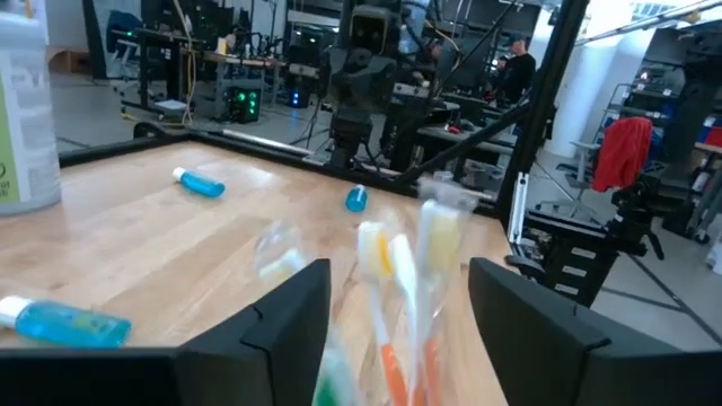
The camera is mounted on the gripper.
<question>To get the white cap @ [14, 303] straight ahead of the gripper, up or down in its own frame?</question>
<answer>Move the gripper down.</answer>
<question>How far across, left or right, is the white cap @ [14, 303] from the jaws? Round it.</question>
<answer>28cm to the left, approximately.</answer>
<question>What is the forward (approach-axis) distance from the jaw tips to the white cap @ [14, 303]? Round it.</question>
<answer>About 14cm along the axis.</answer>
